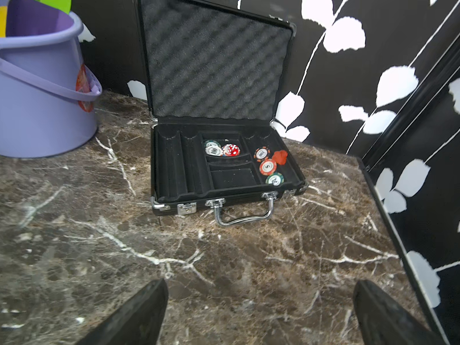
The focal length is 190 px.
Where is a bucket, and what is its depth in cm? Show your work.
Location: (43, 90)
Opposite edges: (43, 34), (43, 156)
Span in pixels = 156 − 34 = 122 px
True span ≈ 18.6 cm
Depth = focal length × true span / span in pixels = 190 × 18.6 / 122 = 29.0 cm
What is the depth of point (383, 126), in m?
0.574
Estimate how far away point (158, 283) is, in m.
0.089
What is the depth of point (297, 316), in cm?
27.8
